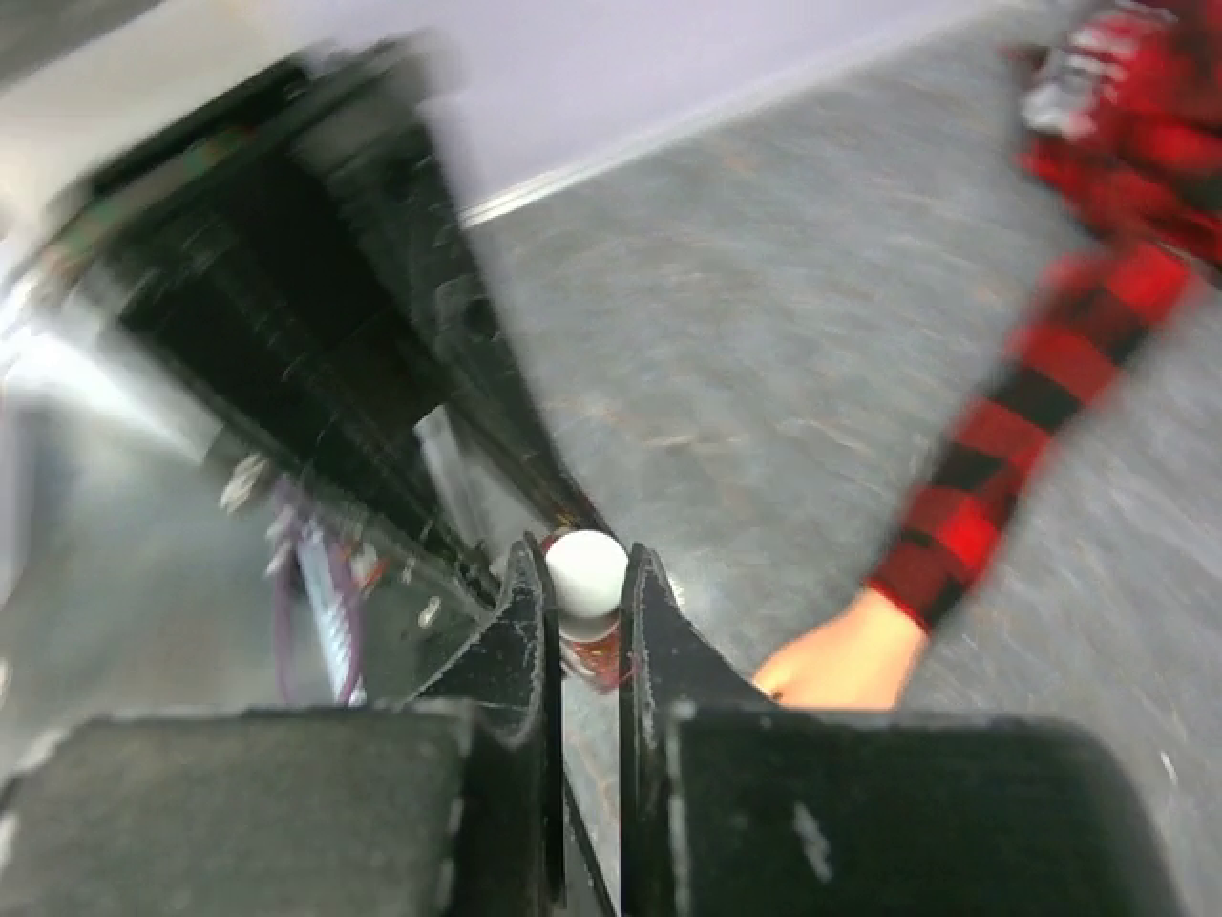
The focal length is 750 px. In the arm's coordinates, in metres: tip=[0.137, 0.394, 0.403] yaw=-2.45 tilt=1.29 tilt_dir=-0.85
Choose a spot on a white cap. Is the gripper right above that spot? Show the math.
White cap: at (587, 570)
Where the gripper would land: (672, 728)
Offset right in the picture ≈ 0.001 m
Offset up in the picture ≈ -0.008 m, after correcting for the viewing angle (in raw pixels, the point is above the landing spot)
Picture right, in the arm's axes = (cos(yaw), sin(yaw)) = (cos(-2.45), sin(-2.45)) = (-0.770, -0.638)
Picture up, in the arm's axes = (-sin(yaw), cos(yaw)) = (0.638, -0.770)
Move = offset right × picture right + offset up × picture up = 0.001 × (-0.770, -0.638) + (-0.008) × (0.638, -0.770) = (-0.006, 0.006) m
Goal = tip + move = (0.137, 0.394) + (-0.006, 0.006) = (0.131, 0.400) m
Length of the move = √((-0.006)² + 0.006²) = 0.008 m
Lined up (within 0.02 m)? 0.008 < 0.02, so yes
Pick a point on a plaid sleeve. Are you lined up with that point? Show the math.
Plaid sleeve: at (1012, 461)
Where the gripper would land: (672, 728)
Offset right in the picture ≈ 0.237 m
Offset up in the picture ≈ 0.161 m
Picture right, in the arm's axes = (cos(yaw), sin(yaw)) = (cos(-2.45), sin(-2.45)) = (-0.770, -0.638)
Picture up, in the arm's axes = (-sin(yaw), cos(yaw)) = (0.638, -0.770)
Move = offset right × picture right + offset up × picture up = 0.237 × (-0.770, -0.638) + 0.161 × (0.638, -0.770) = (-0.080, -0.275) m
Goal = tip + move = (0.137, 0.394) + (-0.080, -0.275) = (0.057, 0.119) m
Length of the move = √((-0.080)² + (-0.275)²) = 0.286 m
Lined up (within 0.02 m)? 0.286 ≥ 0.02, so no
